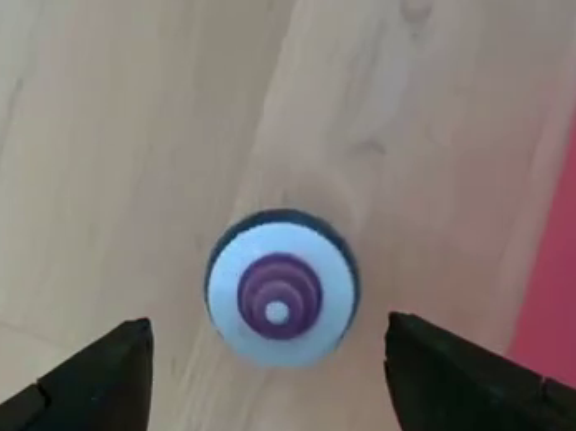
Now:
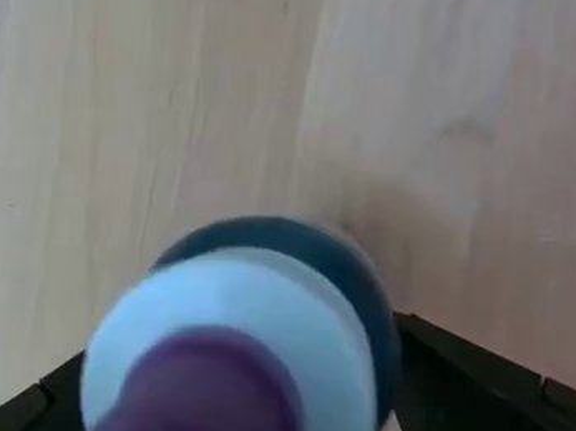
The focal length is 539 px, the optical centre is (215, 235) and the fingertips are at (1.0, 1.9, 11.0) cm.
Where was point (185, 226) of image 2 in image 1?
[170, 199]
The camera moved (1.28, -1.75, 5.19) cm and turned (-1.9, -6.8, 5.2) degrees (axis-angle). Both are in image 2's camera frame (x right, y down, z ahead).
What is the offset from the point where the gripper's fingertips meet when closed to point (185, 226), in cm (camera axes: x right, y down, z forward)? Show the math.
Same point in image 1: (170, 199)
Lens distortion: small
Corrected for the turn = (170, 199) rotated by (1.9, 6.8, -5.2) degrees = (230, 182)
Shift in x = 230 - 185 = 45 px
Pixels from centre = 230 - 215 = 15 px
Depth = (focal length * move right - pixels from centre * move ahead) / shift = (539 * 1.28 - 15 * 5.19) / 45 = (689.92 - 77.85) / 45 = 612.07 / 45 = 13.6 cm
Right of the camera = (x - centre x) * depth / focal length = (185 - 215) * 13.6 / 539 = -0.8 cm
Down from the camera = (y - centre y) * depth / focal length = (226 - 235) * 13.6 / 539 = -0.2 cm
From the fingertips = (right, down, depth) - fingertips = (-0.8, -0.2, 13.6) - (1.0, 1.9, 11.0) = (-1.8, -2.1, 2.6) cm
Between the fingers? no
